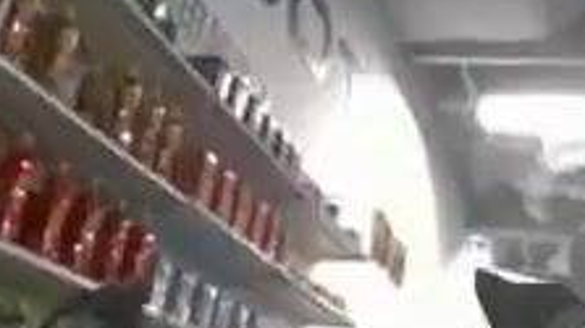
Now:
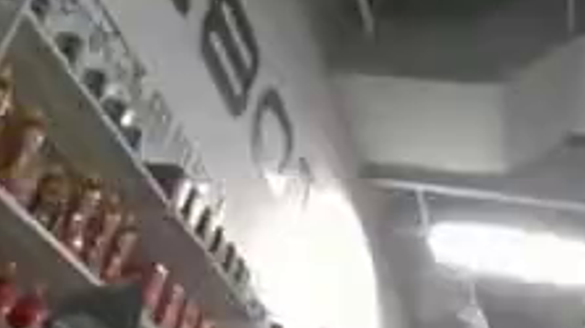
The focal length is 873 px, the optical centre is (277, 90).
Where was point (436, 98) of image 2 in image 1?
out of view
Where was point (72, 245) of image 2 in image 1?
[120, 140]
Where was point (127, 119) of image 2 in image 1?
[160, 12]
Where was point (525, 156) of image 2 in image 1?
[569, 17]
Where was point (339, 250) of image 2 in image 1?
[389, 130]
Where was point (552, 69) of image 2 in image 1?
out of view
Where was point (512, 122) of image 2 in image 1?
out of view
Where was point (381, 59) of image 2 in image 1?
out of view
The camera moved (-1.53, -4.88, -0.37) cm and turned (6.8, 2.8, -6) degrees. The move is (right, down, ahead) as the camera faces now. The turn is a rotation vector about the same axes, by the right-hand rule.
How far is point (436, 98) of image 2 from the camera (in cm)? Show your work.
In image 1: out of view, so can't triangulate
Depth by eye ≈ 515.9 cm
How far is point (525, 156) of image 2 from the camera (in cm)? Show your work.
In image 1: (569, 17)
Lens distortion: small
With the camera's turn undone = (569, 17) rotated by (-6.8, -2.8, 6) degrees = (523, 149)
Shift in y = 149 - 156 = -7 px, too small to triangulate
Depth by eye ≈ 557.8 cm
